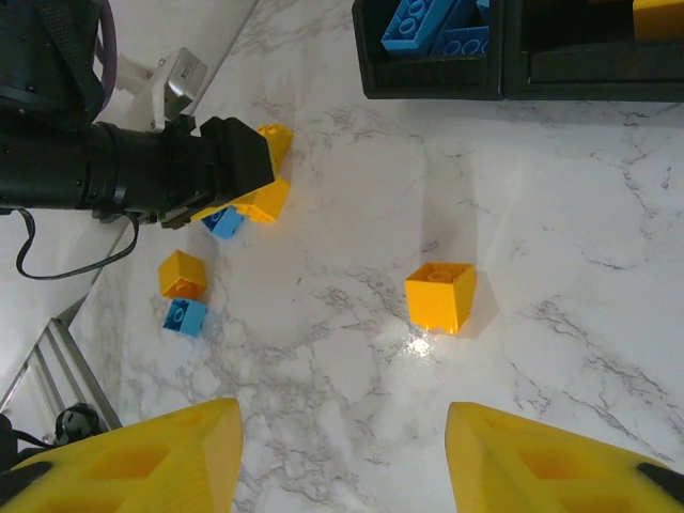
To tow the blue lego near x=186, y=314 over to the blue brick near x=412, y=31, which way should the robot drag it, left or right?
right
Along the camera's left-right direction, which way would the blue brick near x=412, y=31 have to move to get farther from the blue lego near x=186, y=314: left or right?
right
Would the blue lego near x=186, y=314 lead if the blue lego near x=186, y=314 and the yellow lego near x=440, y=289 got reeled in toward the camera together?
no
Treated as a south-up map, would the blue lego near x=186, y=314 lie to the south of the blue brick near x=412, y=31?
no
